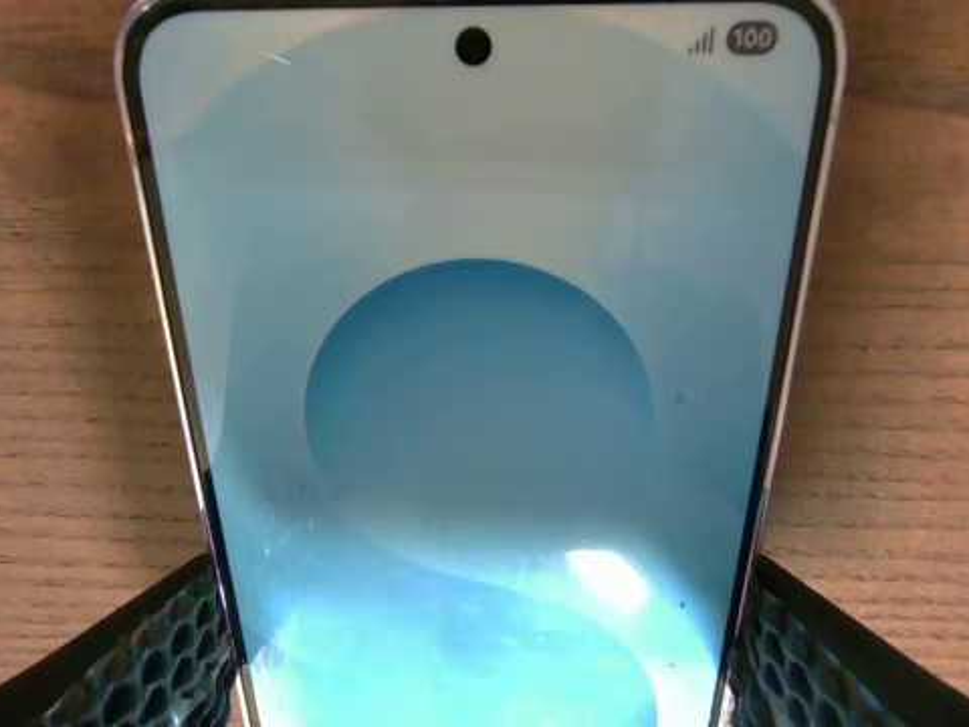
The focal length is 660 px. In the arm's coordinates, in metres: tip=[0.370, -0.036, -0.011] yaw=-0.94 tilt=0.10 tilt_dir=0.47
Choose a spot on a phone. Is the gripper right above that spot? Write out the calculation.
Phone: pixel (483, 192)
Going straight down, the gripper lands at: (467, 596)
Gap right in the picture ~ 0.001 m
Gap up in the picture ~ 0.059 m
Picture right, in the arm's axes = (cos(yaw), sin(yaw)) = (cos(-0.94), sin(-0.94)) = (0.590, -0.808)
Picture up, in the arm's axes = (-sin(yaw), cos(yaw)) = (0.808, 0.590)
Move = gap right * picture right + gap up * picture up = 0.001 * (0.590, -0.808) + 0.059 * (0.808, 0.590) = (0.048, 0.034) m
Goal = tip + move = (0.370, -0.036) + (0.048, 0.034) = (0.418, -0.002) m
Length of the move = sqrt(0.048**2 + 0.034**2) = 0.059 m
Lined up (within 0.02 m)? 0.059 >= 0.02, so no
